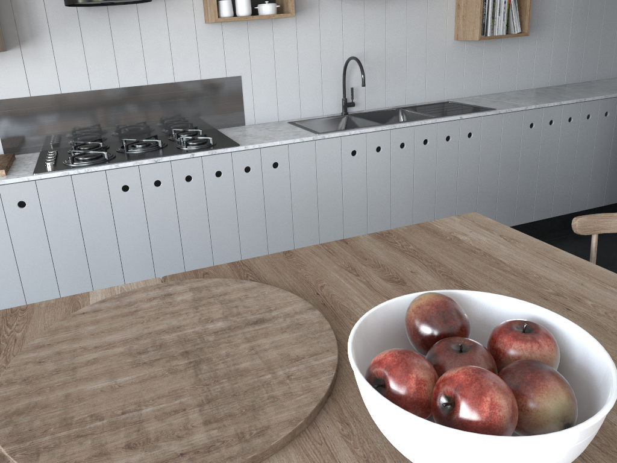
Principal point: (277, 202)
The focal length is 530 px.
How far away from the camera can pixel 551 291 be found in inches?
44.0

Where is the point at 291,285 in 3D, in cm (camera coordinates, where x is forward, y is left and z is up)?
(122, -3, -19)

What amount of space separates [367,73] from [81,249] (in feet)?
6.72

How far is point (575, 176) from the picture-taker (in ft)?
11.6

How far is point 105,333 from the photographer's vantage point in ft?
3.41

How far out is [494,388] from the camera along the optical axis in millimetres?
575

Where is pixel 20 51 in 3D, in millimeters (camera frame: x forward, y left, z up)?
(2741, 1326, 779)

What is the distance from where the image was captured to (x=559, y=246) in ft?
11.1

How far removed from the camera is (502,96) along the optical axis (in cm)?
368

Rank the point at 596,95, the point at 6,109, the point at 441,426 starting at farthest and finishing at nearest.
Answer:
1. the point at 596,95
2. the point at 6,109
3. the point at 441,426

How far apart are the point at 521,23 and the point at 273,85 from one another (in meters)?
1.71

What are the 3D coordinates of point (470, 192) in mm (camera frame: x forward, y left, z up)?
(3266, -1184, 63)

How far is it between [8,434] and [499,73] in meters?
3.79

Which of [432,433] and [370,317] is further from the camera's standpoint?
[370,317]

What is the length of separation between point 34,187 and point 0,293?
537 mm

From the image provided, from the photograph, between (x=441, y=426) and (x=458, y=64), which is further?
(x=458, y=64)

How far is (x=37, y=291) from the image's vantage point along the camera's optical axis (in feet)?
8.35

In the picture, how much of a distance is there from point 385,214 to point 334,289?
1.97 metres

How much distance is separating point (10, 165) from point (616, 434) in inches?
103

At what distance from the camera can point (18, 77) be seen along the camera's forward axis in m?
2.77

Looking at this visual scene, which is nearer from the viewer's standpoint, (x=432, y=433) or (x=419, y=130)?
(x=432, y=433)

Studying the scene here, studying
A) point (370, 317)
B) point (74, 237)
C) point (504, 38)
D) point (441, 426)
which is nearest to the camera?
point (441, 426)

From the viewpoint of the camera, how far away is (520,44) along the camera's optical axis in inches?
149
